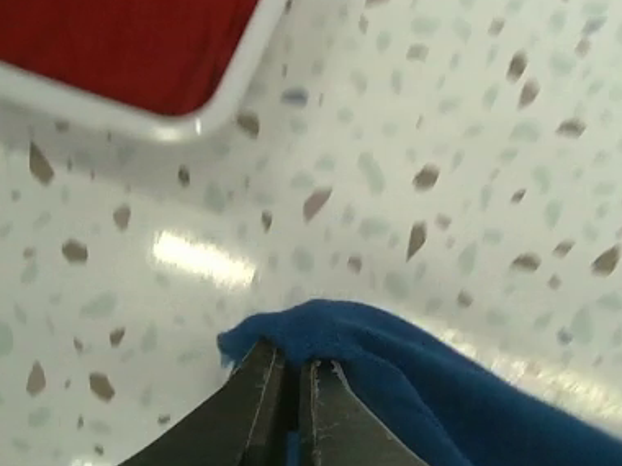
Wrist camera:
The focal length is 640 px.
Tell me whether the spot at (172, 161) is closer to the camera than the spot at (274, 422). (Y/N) N
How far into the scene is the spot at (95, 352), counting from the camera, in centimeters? Approximately 42.4 cm
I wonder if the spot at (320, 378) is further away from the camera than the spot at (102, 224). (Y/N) N
